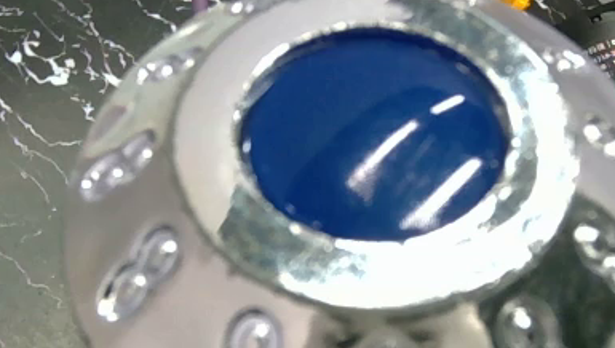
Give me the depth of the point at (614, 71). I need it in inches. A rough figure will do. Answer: 11 in
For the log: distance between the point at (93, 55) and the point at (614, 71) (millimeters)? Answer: 367 mm
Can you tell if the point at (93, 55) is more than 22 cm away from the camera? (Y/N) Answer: Y
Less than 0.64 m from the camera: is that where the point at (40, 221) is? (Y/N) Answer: Y
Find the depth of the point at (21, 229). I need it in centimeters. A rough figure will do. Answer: 45 cm
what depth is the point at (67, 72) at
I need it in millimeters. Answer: 502 mm
